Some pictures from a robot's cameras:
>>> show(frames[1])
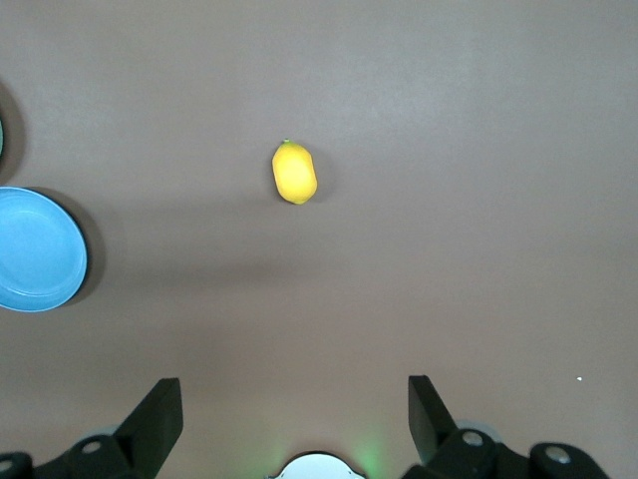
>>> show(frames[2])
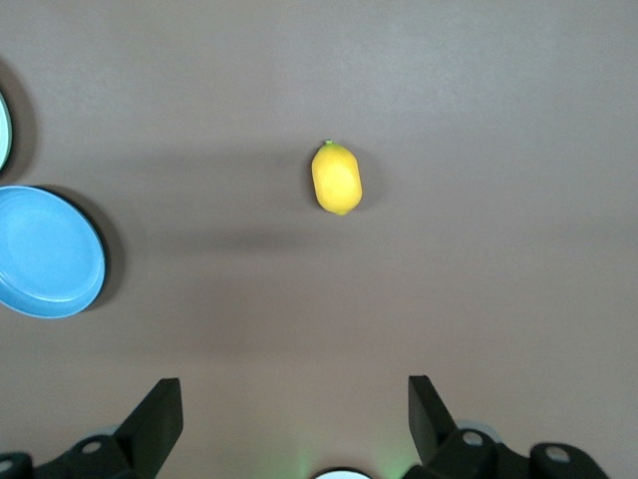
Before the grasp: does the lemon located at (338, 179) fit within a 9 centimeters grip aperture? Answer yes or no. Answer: Yes
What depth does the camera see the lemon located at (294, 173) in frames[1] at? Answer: 53 centimeters
